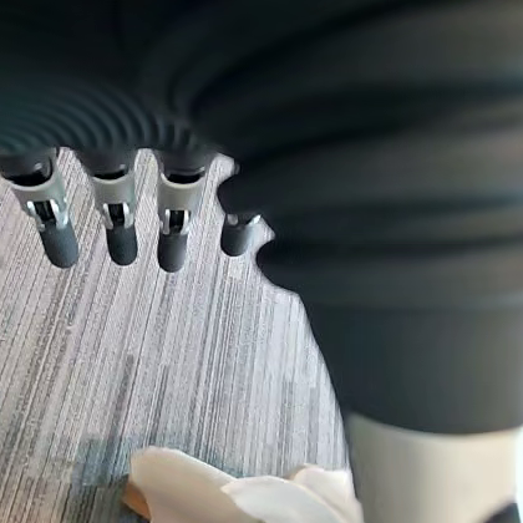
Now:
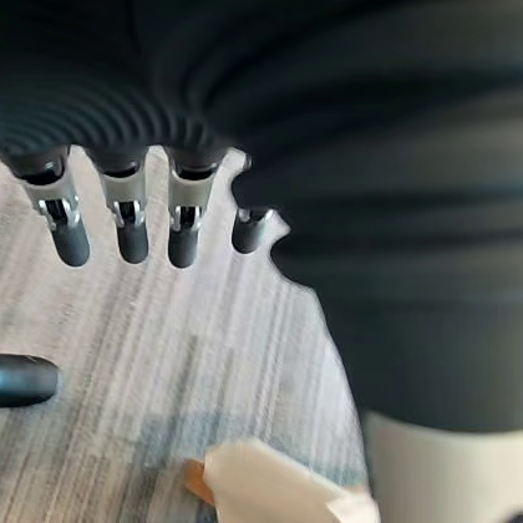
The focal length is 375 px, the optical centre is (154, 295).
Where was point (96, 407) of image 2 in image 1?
[33, 430]
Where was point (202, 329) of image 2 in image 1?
[137, 349]
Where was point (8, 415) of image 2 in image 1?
out of view
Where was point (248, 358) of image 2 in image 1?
[182, 374]
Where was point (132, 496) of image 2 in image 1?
[70, 515]
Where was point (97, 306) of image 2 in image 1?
[33, 332]
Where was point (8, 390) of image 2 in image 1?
out of view
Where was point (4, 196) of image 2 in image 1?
out of view
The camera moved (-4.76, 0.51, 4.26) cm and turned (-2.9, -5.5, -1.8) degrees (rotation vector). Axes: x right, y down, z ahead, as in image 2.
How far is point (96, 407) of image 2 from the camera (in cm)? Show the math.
Match in image 1: (33, 430)
Lens distortion: small
With the camera's turn undone = (33, 430) rotated by (2.9, 5.5, 1.8) degrees = (70, 403)
Shift in x = 70 - 96 = -26 px
Pixels from centre = 70 - 154 = -84 px
Depth = (focal length * move right - pixels from centre * move ahead) / shift = (375 * (-4.76) - (-84) * 4.26) / (-26) = (-1785 - (-357.84)) / (-26) = -1427.16 / (-26) = 54.9 cm
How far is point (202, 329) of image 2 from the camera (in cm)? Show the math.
Match in image 1: (137, 349)
Lens distortion: small
With the camera's turn undone = (137, 349) rotated by (2.9, 5.5, 1.8) degrees = (172, 330)
Shift in x = 172 - 202 = -30 px
Pixels from centre = 172 - 154 = 18 px
Depth = (focal length * move right - pixels from centre * move ahead) / shift = (375 * (-4.76) - 18 * 4.26) / (-30) = (-1785 - 76.68) / (-30) = -1861.68 / (-30) = 62.1 cm
